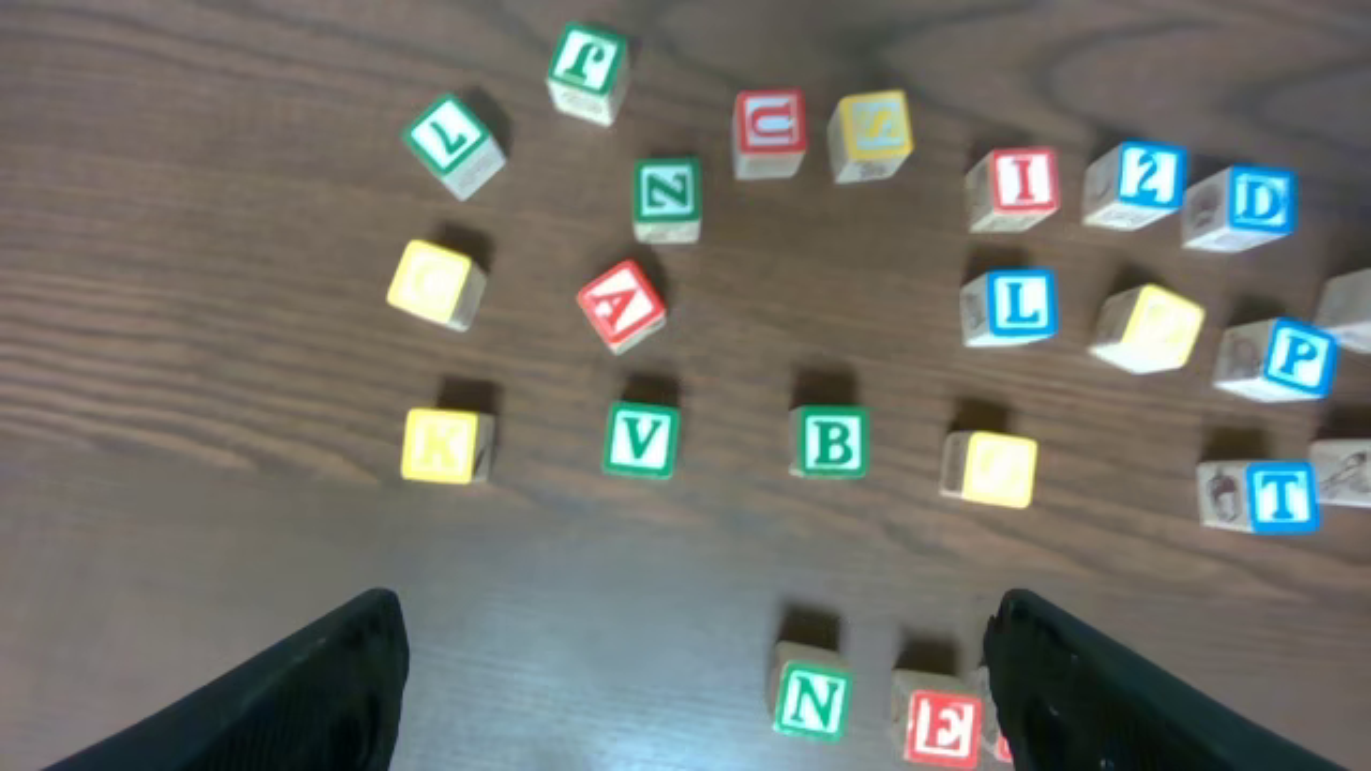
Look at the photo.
Query: If this picture were rotated 90 degrees counterclockwise, which of the small wooden cube located at 450,140 or the yellow cube located at 988,459 would be further left?
Result: the small wooden cube
Query: If the wrist camera were aimed at the yellow cube located at 988,459, which way should it pan to aim at the small wooden cube located at 450,140, right or left?
Result: left
Query: If a bug swapped left and right in a detector, which object would it wrongly call the right one, the red-lettered cube located at 622,303 or the yellow cube located at 988,459?
Result: the red-lettered cube
Query: Does the left side of the frame lie nearer to the small wooden cube located at 450,140 than the right side does?
Result: yes
Query: When adding a border on one side to centre the yellow block located at 435,268, which side gets the border, right or left?
Result: left
